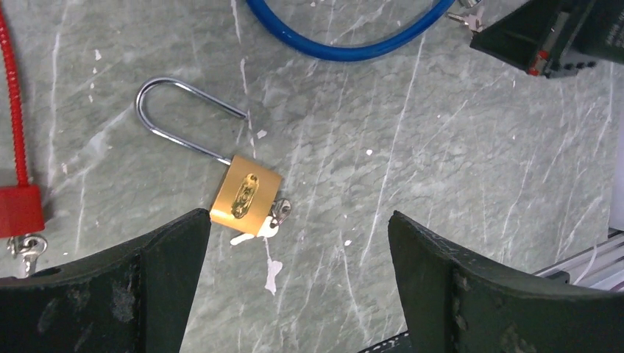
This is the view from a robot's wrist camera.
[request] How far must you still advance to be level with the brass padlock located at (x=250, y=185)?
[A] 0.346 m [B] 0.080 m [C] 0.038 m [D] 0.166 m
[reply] B
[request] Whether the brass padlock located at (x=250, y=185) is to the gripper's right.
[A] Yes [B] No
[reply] B
